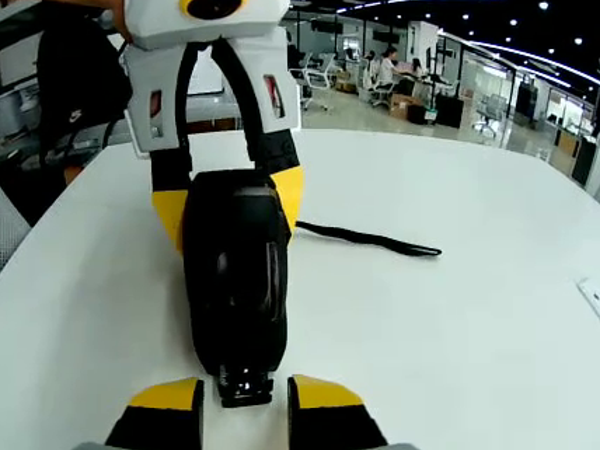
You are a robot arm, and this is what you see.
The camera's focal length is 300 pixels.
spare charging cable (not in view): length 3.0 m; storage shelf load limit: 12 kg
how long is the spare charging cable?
the spare charging cable is 3.0 m long.
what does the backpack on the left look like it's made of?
fabric
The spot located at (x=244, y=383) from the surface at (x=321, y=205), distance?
0.202 m.
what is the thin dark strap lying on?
on the white table
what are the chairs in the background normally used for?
sitting on
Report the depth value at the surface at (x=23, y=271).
0.169 m.
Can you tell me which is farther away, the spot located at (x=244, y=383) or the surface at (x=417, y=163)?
The surface at (x=417, y=163).
